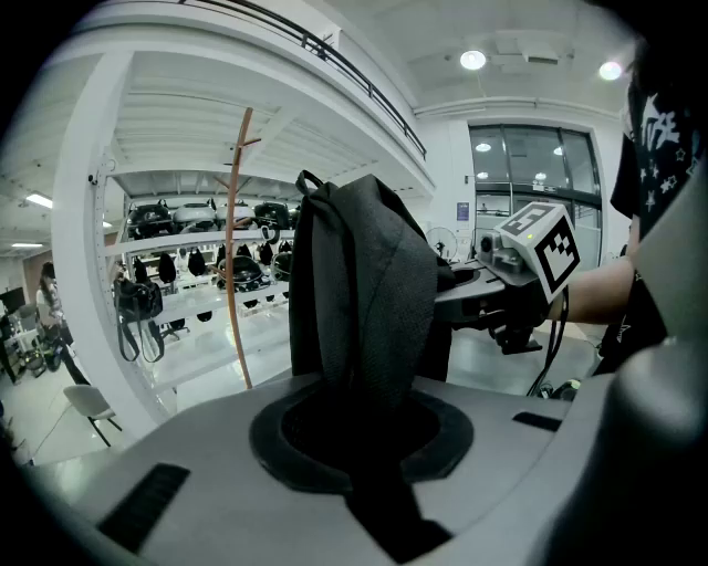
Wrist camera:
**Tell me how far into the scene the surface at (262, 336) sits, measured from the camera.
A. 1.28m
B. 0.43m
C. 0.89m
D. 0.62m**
A

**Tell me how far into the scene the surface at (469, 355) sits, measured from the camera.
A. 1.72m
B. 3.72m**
A

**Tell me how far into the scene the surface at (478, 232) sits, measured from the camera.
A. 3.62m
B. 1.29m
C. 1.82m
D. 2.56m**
A

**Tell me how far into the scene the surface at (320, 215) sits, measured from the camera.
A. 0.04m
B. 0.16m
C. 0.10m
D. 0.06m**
C

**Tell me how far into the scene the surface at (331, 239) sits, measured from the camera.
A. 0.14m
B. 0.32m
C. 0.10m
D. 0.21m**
C

